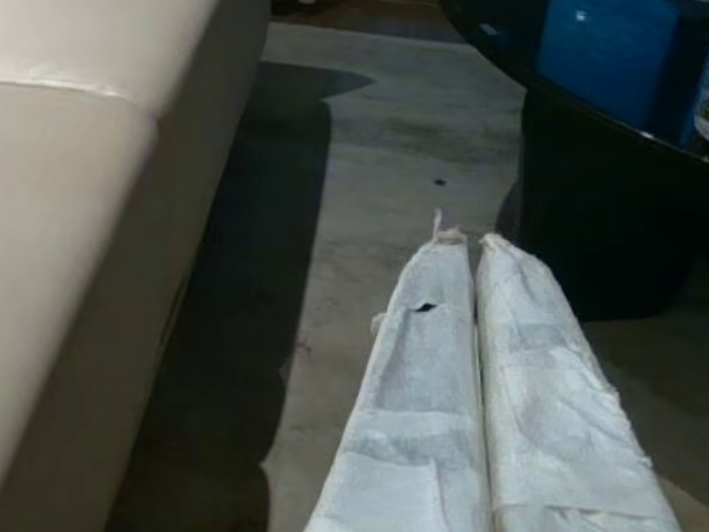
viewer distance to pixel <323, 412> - 43 inches
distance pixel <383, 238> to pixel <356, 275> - 4 inches
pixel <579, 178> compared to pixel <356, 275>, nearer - pixel <579, 178>
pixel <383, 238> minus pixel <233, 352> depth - 9 inches
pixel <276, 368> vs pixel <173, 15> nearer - pixel <173, 15>
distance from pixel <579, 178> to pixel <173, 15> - 20 inches
